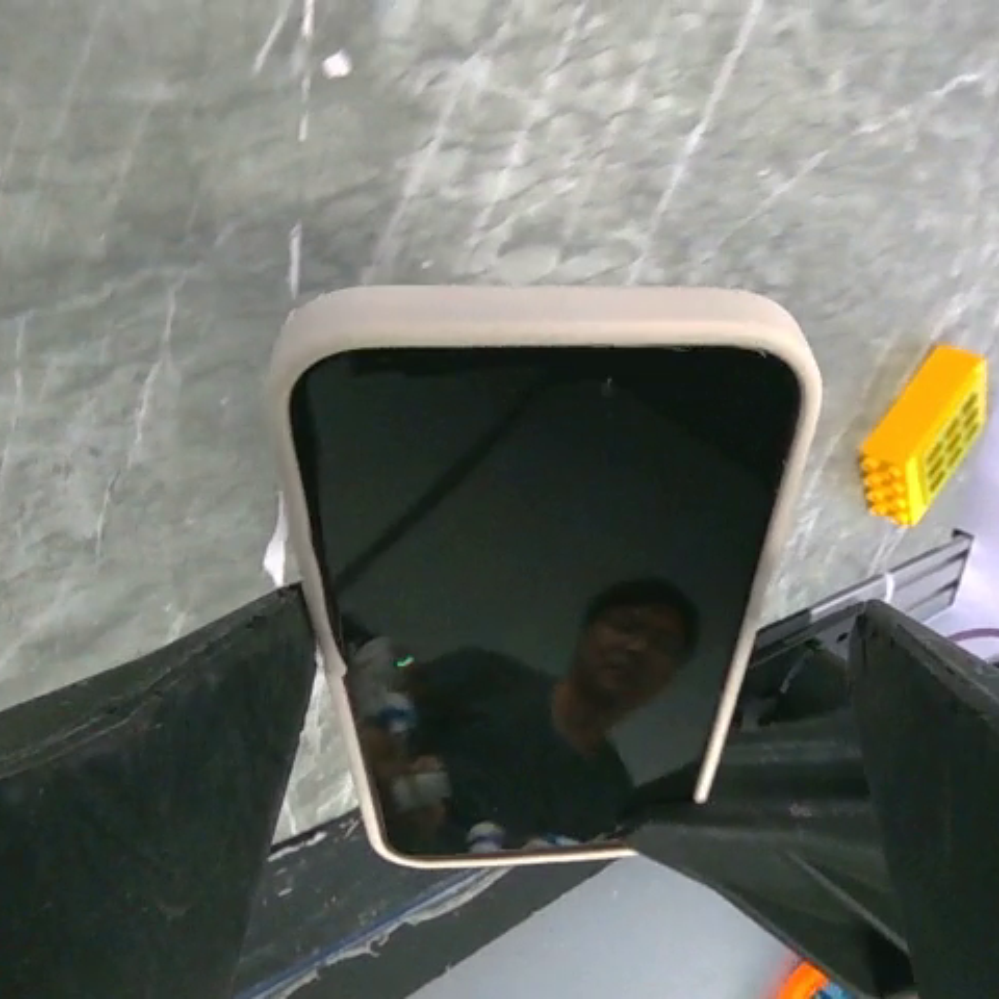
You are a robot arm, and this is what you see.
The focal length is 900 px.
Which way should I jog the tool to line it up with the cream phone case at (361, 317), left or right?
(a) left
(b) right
a
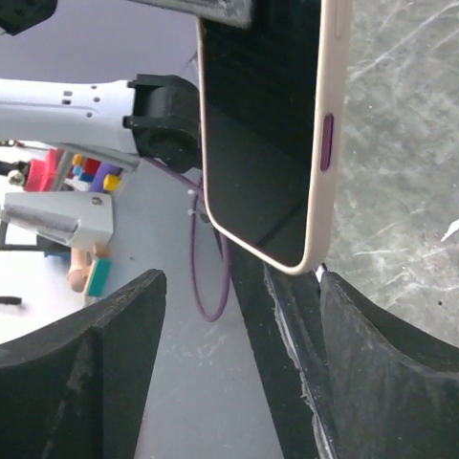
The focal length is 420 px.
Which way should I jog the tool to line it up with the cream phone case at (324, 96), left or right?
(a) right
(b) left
a
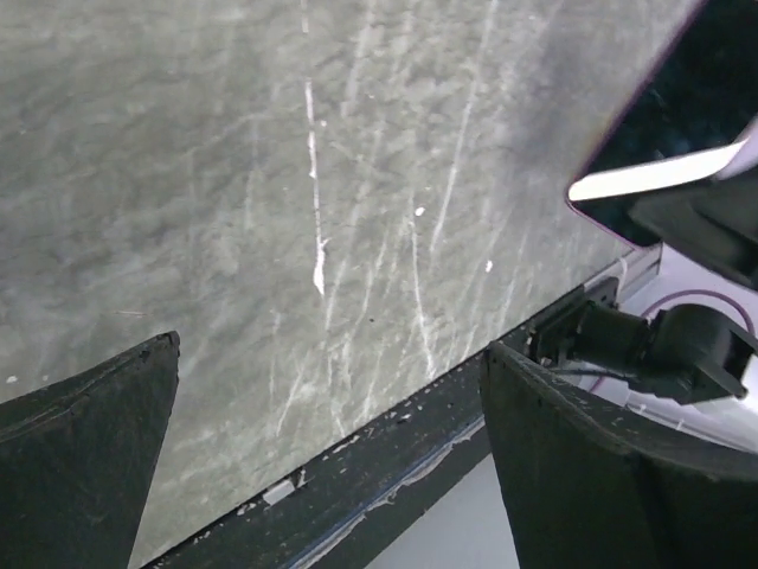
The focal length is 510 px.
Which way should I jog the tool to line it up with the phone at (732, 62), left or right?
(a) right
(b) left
a
